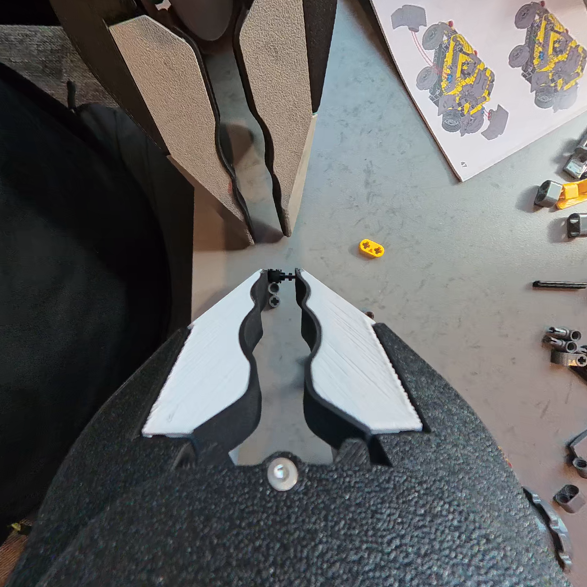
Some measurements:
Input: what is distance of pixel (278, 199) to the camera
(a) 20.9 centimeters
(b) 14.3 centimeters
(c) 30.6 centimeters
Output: (b)
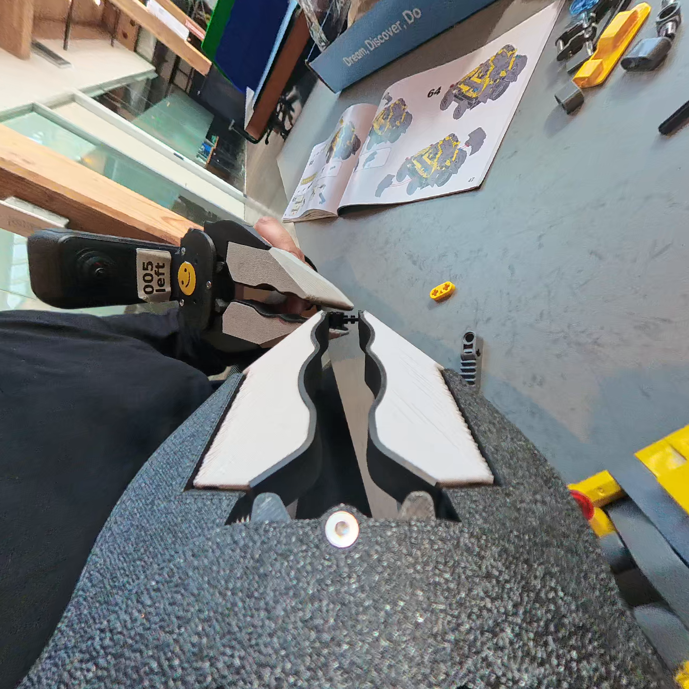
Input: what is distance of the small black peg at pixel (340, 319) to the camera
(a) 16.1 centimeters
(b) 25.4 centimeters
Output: (a)
